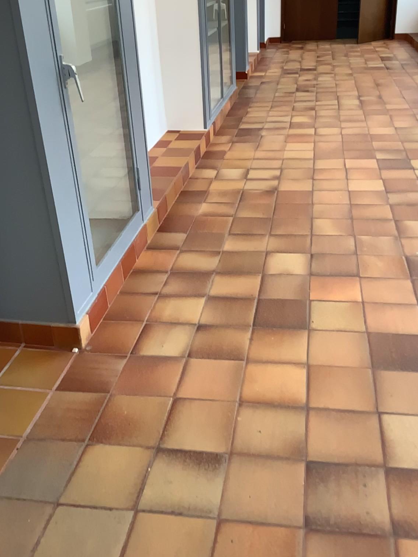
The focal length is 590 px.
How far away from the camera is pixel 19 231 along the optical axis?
2342mm

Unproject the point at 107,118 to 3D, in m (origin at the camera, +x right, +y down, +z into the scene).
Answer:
(-0.55, -0.87, 3.17)

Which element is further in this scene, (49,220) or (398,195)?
(398,195)

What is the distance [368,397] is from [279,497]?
57 centimetres

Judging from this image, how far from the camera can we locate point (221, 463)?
1.93m

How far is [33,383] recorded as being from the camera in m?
2.34

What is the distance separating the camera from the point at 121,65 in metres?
3.14

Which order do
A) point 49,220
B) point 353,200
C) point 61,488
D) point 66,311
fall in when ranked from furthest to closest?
point 353,200 → point 66,311 → point 49,220 → point 61,488

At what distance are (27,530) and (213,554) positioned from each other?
1.79 ft

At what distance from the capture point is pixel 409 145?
16.0 ft

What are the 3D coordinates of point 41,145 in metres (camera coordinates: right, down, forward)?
(-0.62, -0.49, 2.17)

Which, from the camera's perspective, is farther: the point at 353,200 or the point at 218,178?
the point at 218,178

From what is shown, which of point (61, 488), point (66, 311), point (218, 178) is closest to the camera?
point (61, 488)

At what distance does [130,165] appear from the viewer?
11.2 ft

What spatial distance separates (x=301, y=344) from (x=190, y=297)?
0.65m

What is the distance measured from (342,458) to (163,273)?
151 centimetres

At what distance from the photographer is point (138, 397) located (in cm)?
224

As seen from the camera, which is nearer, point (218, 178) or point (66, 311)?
point (66, 311)

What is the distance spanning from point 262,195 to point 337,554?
2773 millimetres

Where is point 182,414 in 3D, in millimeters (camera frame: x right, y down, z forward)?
(-95, 489, 2147)

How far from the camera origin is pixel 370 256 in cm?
319

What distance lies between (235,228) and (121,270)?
0.82m

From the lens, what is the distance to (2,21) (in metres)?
1.95
